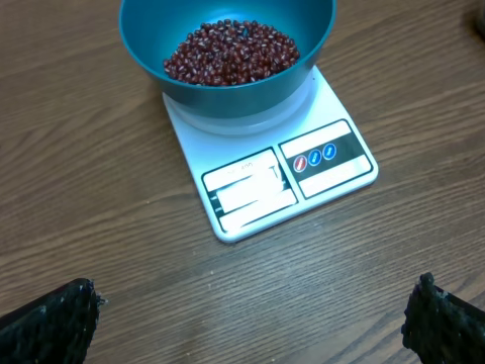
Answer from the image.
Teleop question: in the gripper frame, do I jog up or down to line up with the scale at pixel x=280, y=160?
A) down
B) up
A
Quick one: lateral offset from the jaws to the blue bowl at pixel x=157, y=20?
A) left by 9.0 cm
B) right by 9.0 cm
A
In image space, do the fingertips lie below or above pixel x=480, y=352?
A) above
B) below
A
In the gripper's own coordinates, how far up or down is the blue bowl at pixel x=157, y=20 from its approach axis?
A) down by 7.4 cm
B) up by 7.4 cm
B
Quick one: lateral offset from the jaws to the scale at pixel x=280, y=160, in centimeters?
right by 1.9 cm
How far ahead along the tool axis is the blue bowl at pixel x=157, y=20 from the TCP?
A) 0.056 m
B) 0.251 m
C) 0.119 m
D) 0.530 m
B
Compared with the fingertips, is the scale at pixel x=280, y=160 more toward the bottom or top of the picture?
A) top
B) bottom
A
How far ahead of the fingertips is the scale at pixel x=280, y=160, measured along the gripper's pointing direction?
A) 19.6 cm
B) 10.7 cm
A
